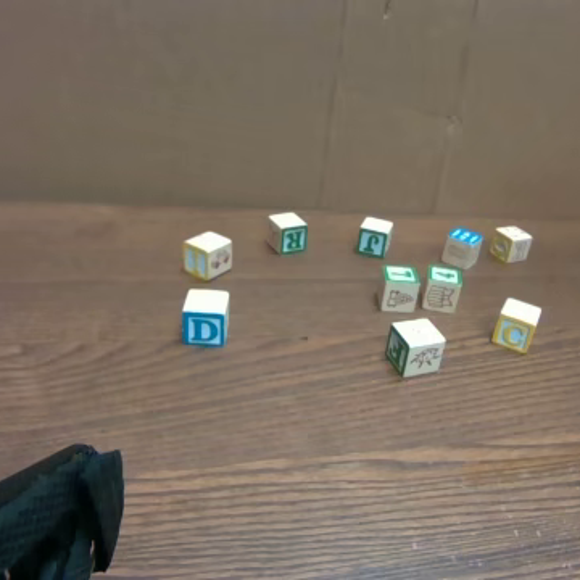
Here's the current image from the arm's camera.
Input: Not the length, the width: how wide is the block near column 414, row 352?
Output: 4.2 centimetres
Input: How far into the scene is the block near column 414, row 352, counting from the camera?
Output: 37.3 centimetres
